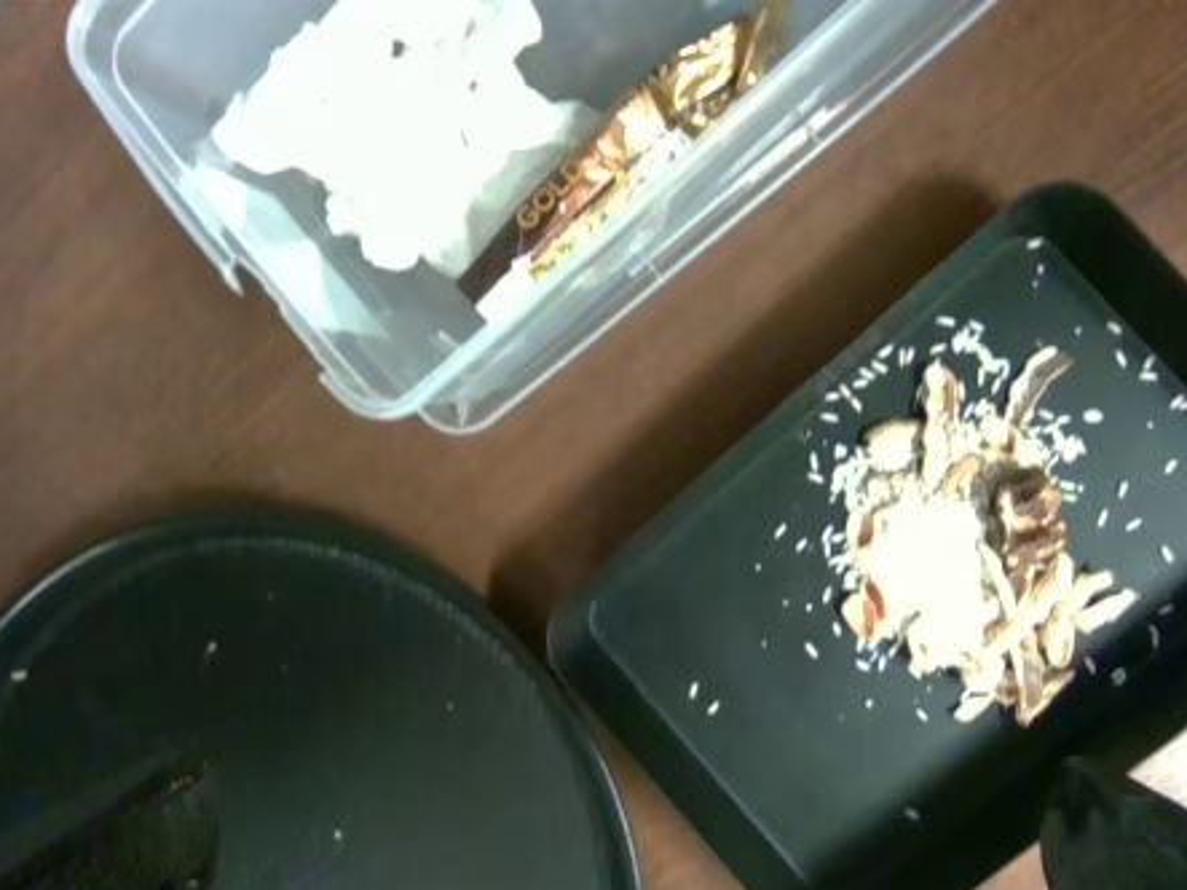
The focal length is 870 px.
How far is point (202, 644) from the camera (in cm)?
41.0
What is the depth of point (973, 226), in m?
0.356
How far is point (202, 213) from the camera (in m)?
0.296
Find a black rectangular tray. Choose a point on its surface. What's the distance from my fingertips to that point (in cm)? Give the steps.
Where the fingertips would meet: pixel (622, 799), depth: about 9.5 cm
Black rectangular tray: pixel (861, 802), depth: about 36.8 cm
Ahead = object depth - fingertip depth = 36.8 - 9.5 = 27.3 cm
Right of the fingertips: about 10.1 cm
Down from the fingertips: about 10.2 cm
Distance = sqrt(ahead^2 + right^2 + down^2) = sqrt(27.3^2 + 10.1^2 + 10.2^2) = 30.8 cm
